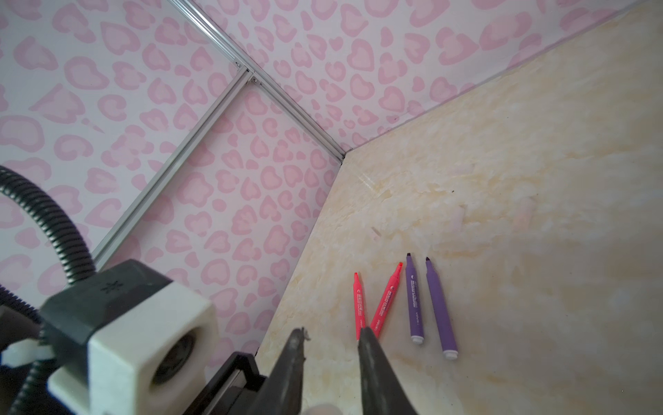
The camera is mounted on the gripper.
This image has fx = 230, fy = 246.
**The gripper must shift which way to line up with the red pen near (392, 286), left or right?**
Right.

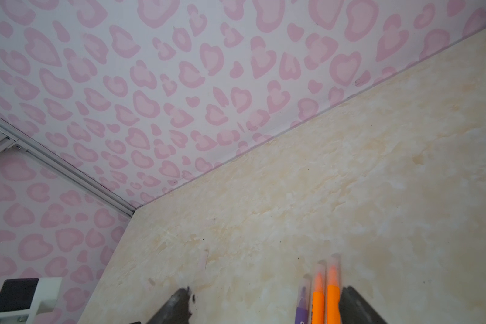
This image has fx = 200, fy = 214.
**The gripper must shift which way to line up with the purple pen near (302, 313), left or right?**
Right.

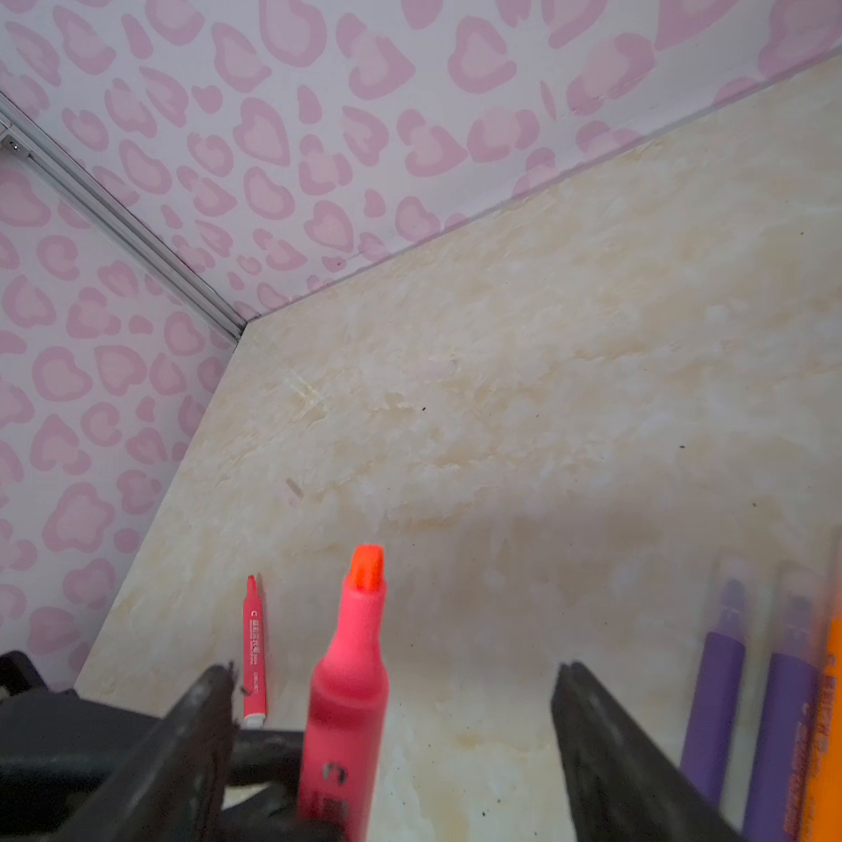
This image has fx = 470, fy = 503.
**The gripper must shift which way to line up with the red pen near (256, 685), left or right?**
Left.

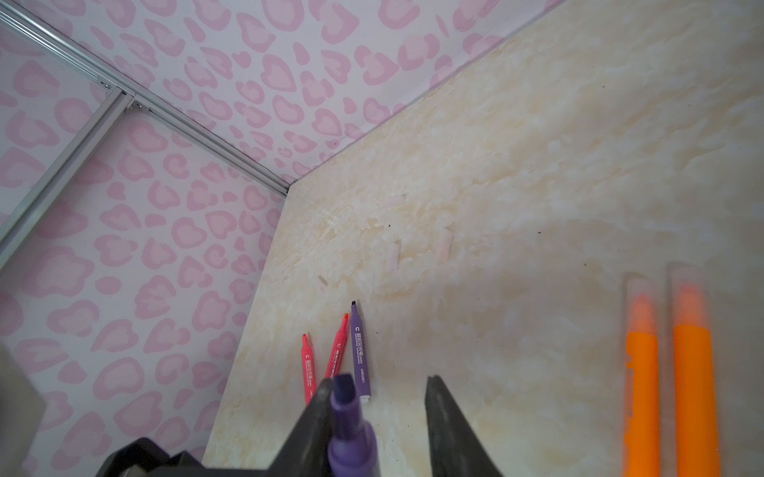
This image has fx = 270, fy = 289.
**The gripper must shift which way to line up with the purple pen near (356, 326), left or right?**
Left.

